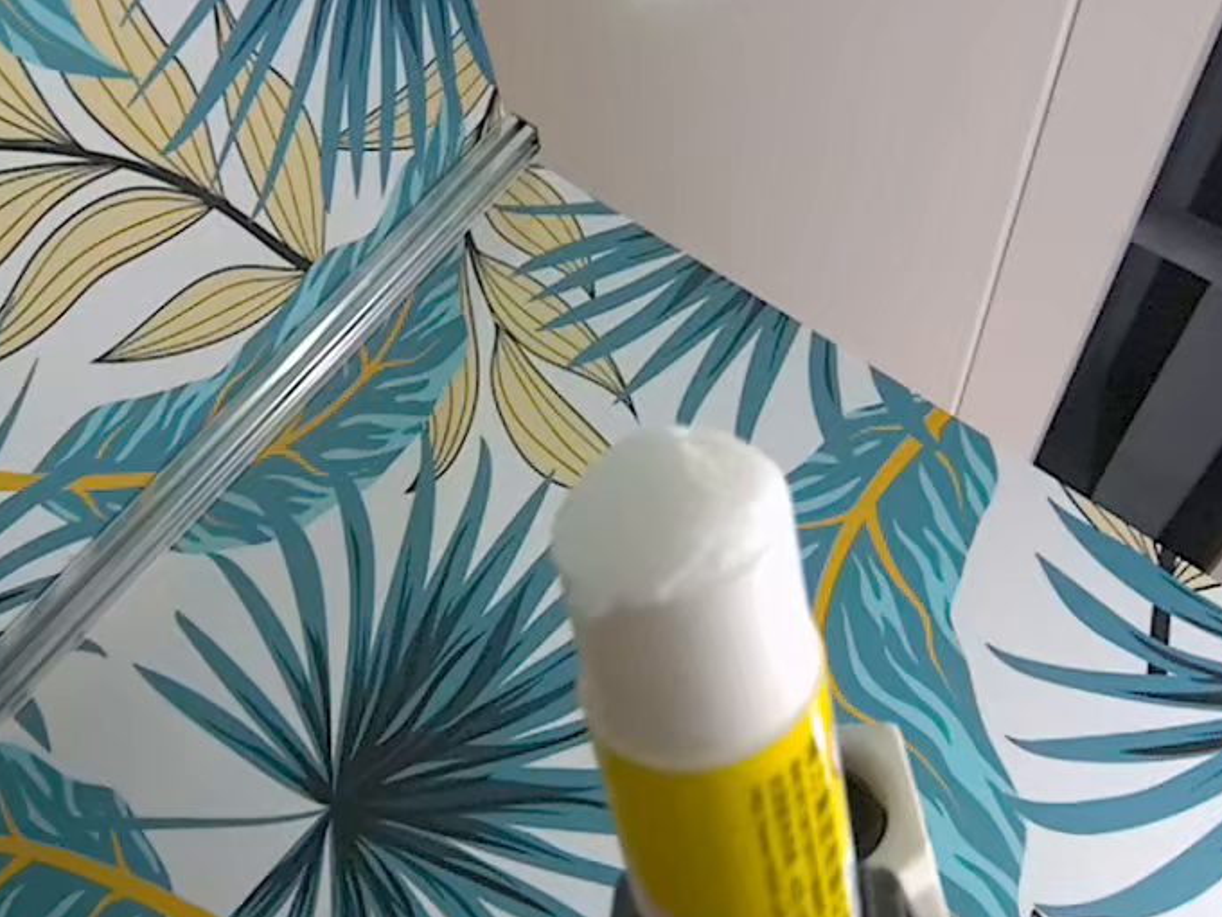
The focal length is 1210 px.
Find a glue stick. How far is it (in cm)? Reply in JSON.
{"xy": [674, 543], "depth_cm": 10.5}
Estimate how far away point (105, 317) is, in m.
0.831
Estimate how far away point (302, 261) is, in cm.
96.8
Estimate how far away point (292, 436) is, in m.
0.981
